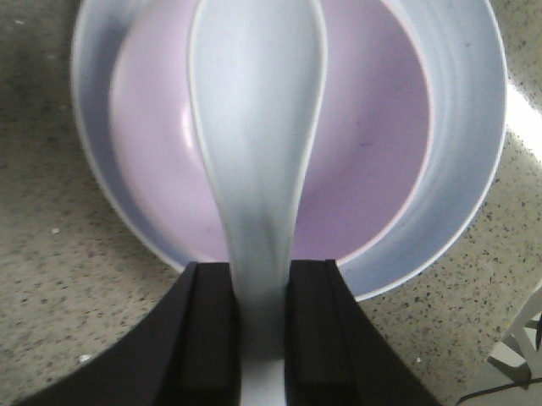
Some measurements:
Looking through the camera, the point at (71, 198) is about 21.3cm away.
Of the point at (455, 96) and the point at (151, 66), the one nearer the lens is the point at (151, 66).
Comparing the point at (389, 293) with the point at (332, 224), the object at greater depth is the point at (389, 293).
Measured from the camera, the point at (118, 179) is 18.0cm away.
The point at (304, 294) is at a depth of 9.5cm.
